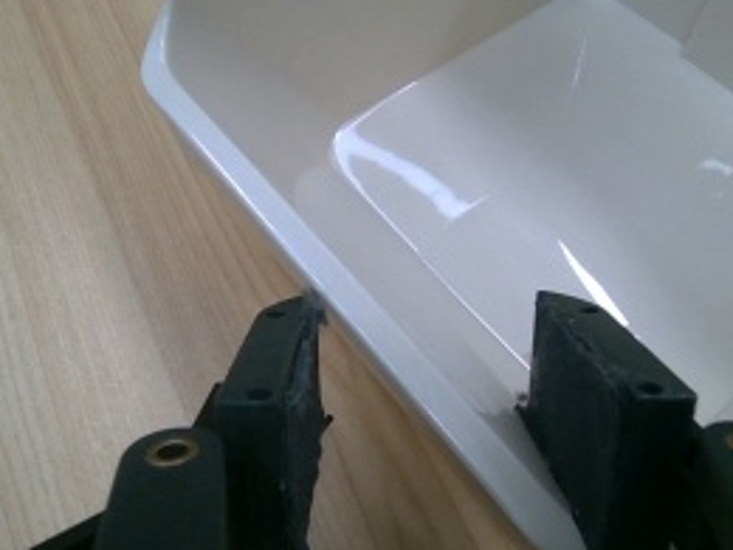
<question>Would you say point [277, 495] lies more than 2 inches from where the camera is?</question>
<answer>Yes</answer>
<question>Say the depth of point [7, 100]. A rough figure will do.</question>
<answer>8 inches</answer>
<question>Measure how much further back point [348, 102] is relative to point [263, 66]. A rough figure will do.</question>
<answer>1 inch</answer>
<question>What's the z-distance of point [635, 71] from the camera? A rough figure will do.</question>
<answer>8 inches</answer>
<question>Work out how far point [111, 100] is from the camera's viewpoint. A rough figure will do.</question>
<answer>8 inches</answer>
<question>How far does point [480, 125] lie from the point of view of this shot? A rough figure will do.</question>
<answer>8 inches</answer>
